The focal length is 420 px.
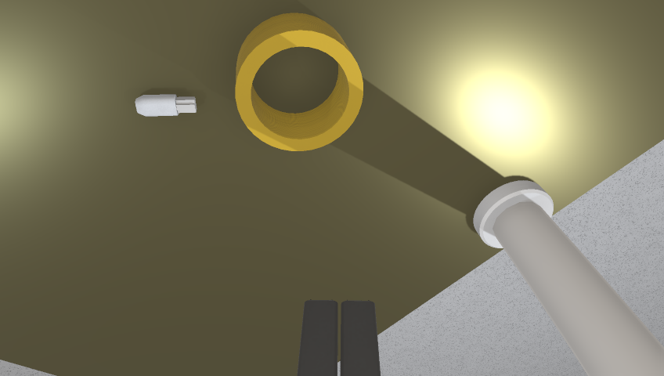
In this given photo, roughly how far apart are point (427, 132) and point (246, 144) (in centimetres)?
17.8

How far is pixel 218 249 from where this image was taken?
1.533 feet

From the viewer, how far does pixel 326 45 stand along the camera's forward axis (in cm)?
30.6

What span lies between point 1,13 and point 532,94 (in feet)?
1.478

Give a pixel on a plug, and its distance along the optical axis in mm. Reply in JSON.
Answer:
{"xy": [164, 105], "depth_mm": 348}

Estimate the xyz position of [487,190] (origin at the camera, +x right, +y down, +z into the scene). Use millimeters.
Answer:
(177, 3, 482)

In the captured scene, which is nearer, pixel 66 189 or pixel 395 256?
pixel 66 189

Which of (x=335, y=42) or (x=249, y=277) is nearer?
(x=335, y=42)

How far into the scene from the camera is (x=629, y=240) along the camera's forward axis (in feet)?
6.597

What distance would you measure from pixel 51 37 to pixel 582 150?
20.37 inches

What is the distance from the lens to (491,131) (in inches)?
17.12

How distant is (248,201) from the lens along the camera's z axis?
0.436 meters

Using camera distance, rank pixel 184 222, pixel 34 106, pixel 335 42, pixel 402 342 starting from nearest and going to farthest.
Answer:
pixel 335 42
pixel 34 106
pixel 184 222
pixel 402 342

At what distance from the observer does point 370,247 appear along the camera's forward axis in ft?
1.656

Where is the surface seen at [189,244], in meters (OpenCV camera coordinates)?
(-0.153, 0.060, 0.456)

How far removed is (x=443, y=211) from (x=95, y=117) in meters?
0.366

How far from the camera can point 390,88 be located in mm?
387

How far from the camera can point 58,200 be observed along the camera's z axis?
398 millimetres
